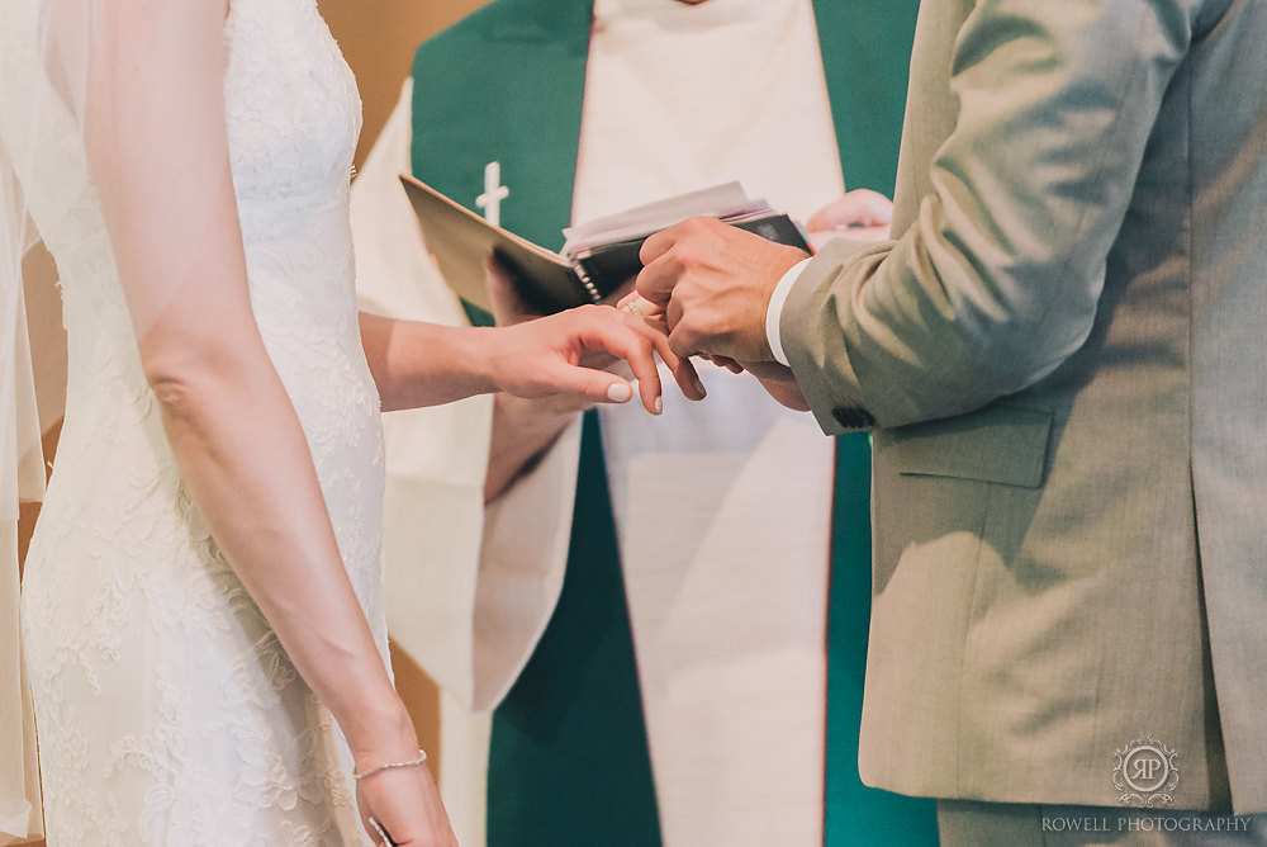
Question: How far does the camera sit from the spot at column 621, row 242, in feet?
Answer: 5.2 ft

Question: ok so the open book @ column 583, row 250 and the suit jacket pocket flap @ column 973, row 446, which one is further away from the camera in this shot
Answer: the open book

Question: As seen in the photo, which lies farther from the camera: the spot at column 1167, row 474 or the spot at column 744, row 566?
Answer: the spot at column 744, row 566

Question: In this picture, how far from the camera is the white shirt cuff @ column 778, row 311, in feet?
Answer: 4.5 ft

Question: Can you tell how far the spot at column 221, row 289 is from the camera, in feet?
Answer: 4.0 ft

